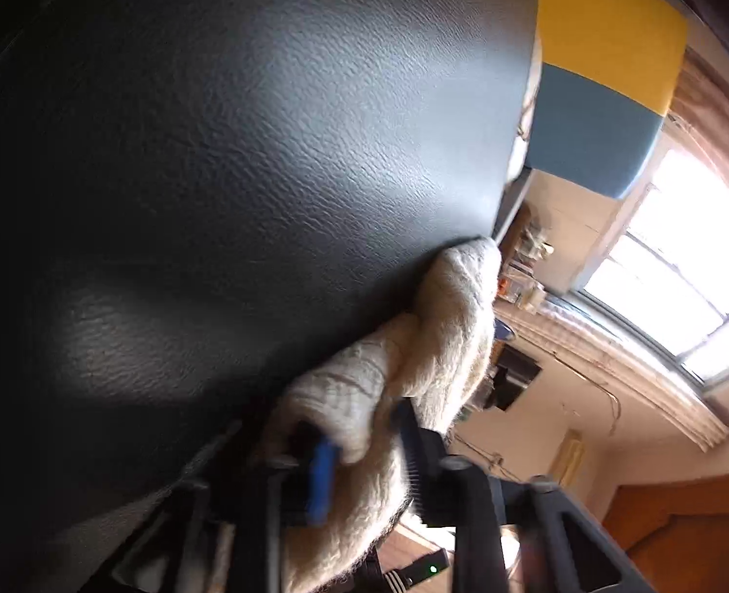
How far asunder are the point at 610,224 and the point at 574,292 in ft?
1.97

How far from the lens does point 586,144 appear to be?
64.5 cm

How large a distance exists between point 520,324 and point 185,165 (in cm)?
185.7

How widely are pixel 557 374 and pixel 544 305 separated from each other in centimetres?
101.8

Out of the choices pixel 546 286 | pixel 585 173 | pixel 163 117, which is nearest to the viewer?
pixel 163 117

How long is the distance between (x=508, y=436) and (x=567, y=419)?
731 mm

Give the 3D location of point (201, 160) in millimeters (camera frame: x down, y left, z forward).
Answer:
(-31, 36, 55)

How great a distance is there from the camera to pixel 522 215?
1.28 m

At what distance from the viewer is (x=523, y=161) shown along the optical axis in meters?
0.75

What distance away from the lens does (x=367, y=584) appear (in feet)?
0.78

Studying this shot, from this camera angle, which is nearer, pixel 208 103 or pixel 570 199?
pixel 208 103

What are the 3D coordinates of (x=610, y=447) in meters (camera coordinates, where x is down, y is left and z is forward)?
(1.654, -2.887, 2.274)

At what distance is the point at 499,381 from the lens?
2.40 m

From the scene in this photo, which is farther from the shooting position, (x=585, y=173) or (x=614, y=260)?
(x=614, y=260)

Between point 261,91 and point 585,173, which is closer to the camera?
point 261,91

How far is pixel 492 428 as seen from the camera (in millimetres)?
2726

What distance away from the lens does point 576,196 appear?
1.04 metres

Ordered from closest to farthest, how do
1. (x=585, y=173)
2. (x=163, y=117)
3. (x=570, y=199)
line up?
1. (x=163, y=117)
2. (x=585, y=173)
3. (x=570, y=199)

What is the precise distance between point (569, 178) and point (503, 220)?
1.079ft

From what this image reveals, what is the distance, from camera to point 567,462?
2.35 meters

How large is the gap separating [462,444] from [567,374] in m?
1.32

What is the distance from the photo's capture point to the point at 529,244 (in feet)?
4.06

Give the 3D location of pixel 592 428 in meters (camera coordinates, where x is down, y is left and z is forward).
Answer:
(1.345, -2.473, 2.317)
